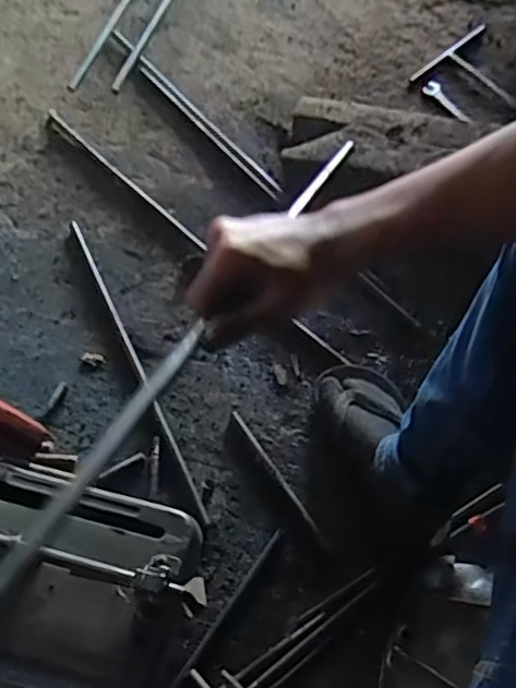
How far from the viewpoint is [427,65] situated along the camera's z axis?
112.4cm

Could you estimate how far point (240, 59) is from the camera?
3.752 ft

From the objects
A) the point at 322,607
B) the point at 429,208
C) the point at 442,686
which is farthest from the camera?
the point at 322,607

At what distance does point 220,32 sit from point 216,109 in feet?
0.510

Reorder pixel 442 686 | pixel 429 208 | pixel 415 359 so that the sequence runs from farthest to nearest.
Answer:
1. pixel 415 359
2. pixel 442 686
3. pixel 429 208

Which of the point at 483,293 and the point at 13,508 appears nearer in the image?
the point at 483,293

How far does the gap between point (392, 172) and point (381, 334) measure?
23.5 cm

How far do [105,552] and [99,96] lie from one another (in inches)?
28.99

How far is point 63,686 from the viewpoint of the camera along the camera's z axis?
2.057 ft

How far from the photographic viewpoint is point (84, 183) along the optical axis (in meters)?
1.027

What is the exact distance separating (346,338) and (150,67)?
1.844 feet

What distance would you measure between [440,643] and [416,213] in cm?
43.7

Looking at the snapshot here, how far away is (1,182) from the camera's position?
1039 millimetres

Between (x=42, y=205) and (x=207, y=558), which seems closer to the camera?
(x=207, y=558)

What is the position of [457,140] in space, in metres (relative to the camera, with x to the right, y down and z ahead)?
(0.285, -0.274, 0.973)

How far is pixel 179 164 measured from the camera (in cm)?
104.9

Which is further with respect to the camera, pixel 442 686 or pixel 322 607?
pixel 322 607

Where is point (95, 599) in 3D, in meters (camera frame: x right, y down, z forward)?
(-0.182, 0.287, 0.675)

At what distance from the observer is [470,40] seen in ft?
3.748

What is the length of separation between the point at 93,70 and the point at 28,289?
1.352 feet

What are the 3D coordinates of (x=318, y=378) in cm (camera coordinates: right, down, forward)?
(8.1, 5.3, 85.2)

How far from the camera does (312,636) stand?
0.688 m

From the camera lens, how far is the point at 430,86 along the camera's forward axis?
1.109m
